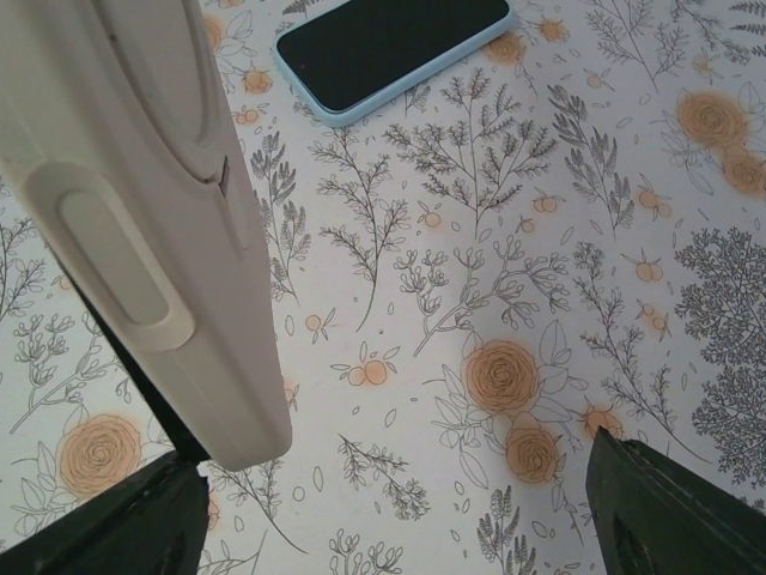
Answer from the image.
In the gripper's forward direction, the gap from the tips to the shared phone case at [338, 119] measures 24.9 centimeters.
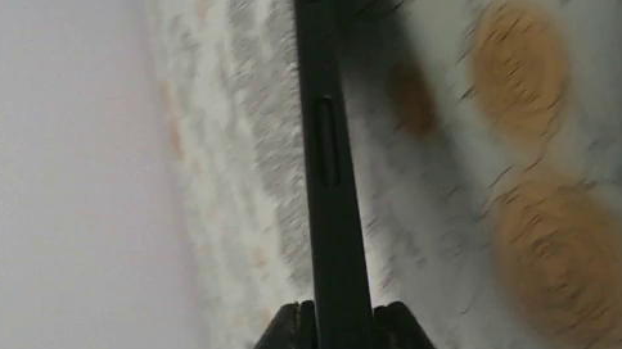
In the gripper's forward direction, the gap from the tips to the flower-printed cloth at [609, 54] measures 1.7 centimeters.
